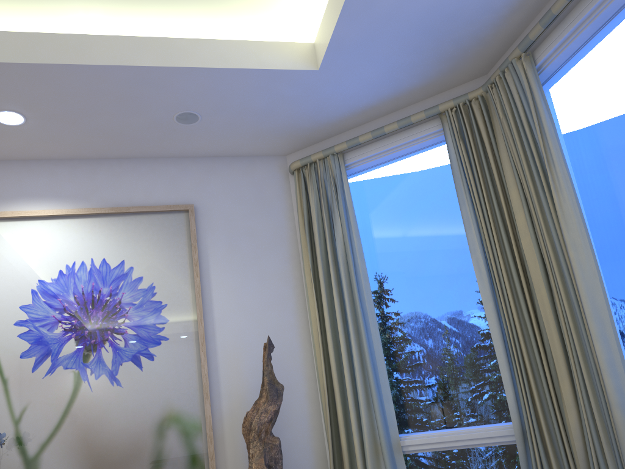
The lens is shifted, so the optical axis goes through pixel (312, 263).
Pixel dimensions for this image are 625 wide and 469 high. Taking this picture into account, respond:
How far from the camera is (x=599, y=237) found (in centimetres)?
219

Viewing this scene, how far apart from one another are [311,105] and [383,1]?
748 mm

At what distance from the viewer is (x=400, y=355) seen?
2.79 metres

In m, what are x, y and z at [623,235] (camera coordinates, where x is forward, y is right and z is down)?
(2.07, 1.19, -0.11)

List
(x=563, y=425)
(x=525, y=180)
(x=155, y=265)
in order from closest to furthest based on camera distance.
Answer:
(x=563, y=425), (x=525, y=180), (x=155, y=265)

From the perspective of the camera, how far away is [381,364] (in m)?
2.74

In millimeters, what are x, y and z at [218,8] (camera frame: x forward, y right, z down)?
(2461, -429, -1159)

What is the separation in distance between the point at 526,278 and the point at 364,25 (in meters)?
1.32

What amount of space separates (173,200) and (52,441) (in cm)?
136

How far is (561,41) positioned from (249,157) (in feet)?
5.73

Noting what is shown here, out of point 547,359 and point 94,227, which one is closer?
point 547,359

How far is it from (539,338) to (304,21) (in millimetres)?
1824

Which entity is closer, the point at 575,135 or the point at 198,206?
the point at 575,135

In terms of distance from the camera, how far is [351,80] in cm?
262

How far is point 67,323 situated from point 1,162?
3.14ft

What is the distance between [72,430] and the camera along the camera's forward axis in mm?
2584

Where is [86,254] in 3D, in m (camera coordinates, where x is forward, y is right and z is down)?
(2.84, -1.19, -0.05)

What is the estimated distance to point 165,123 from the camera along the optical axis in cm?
276

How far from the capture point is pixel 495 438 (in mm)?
2438

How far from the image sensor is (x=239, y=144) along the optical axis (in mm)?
3073

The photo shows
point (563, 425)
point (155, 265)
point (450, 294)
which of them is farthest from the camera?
point (155, 265)

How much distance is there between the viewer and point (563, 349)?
2.25 meters
